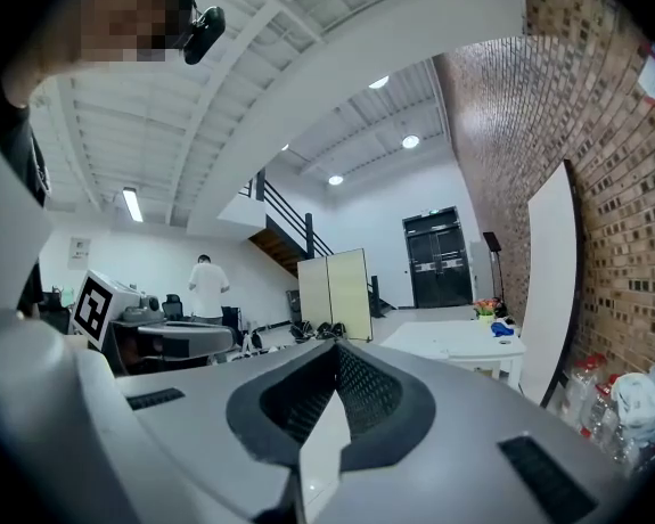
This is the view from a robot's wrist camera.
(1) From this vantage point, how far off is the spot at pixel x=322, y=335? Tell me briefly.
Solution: Approximately 3.09 m.
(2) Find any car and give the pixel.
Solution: No car in view, so I can't say.
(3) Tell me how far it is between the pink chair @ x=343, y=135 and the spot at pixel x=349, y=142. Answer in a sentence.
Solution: I don't see the pink chair anywhere in the frame.
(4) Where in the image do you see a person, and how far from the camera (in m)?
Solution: x=209, y=288, 2.17 m
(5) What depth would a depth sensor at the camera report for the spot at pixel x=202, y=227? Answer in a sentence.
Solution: It's about 3.13 m away.
